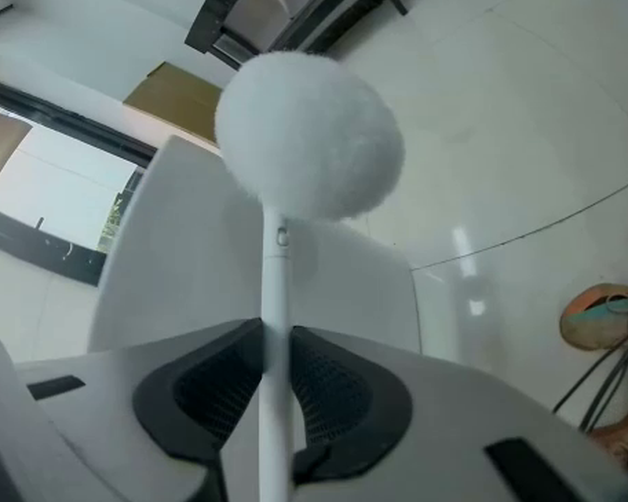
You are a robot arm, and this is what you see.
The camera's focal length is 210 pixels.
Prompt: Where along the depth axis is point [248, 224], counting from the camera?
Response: Approx. 21.8 centimetres.

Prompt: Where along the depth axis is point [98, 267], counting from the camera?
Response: Approx. 79.8 centimetres.

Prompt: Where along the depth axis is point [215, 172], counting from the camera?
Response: Approx. 20.2 centimetres.

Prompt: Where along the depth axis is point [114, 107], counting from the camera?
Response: Approx. 74.3 centimetres.

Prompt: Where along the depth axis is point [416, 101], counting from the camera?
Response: Approx. 60.6 centimetres.

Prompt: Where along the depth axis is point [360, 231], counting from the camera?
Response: Approx. 67.5 centimetres.

